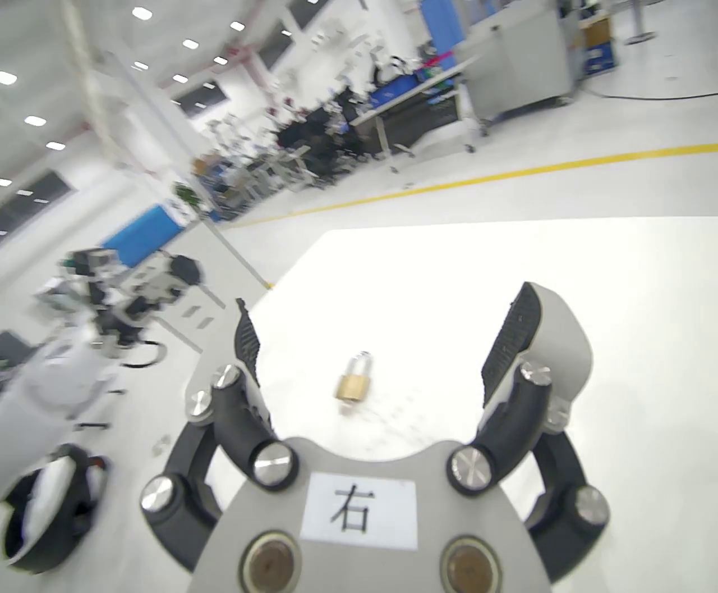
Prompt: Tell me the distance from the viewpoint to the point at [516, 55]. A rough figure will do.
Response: 2.21 meters.

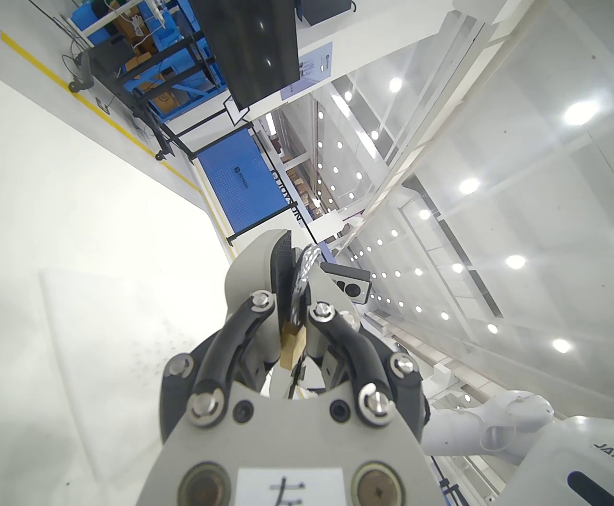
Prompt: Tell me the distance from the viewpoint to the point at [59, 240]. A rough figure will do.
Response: 0.24 meters.

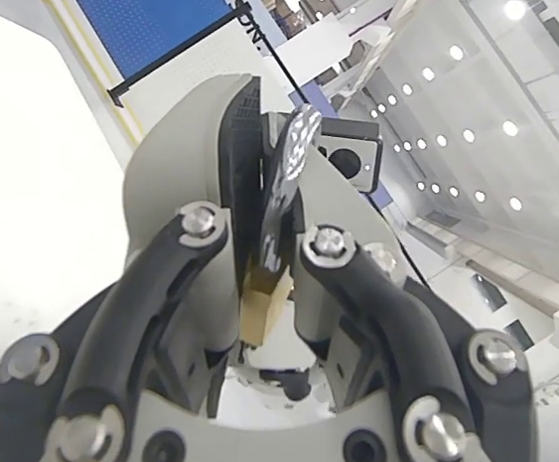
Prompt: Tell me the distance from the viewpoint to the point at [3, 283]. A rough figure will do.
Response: 0.38 meters.

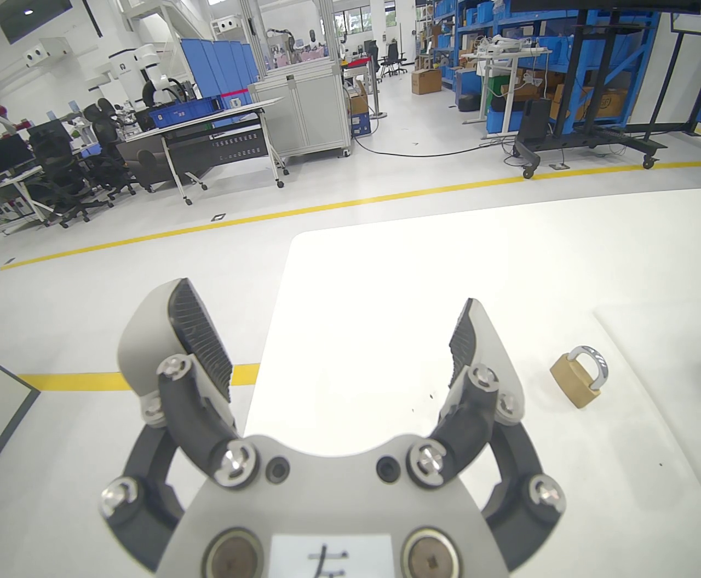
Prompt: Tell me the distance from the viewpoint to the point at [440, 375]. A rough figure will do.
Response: 0.29 meters.

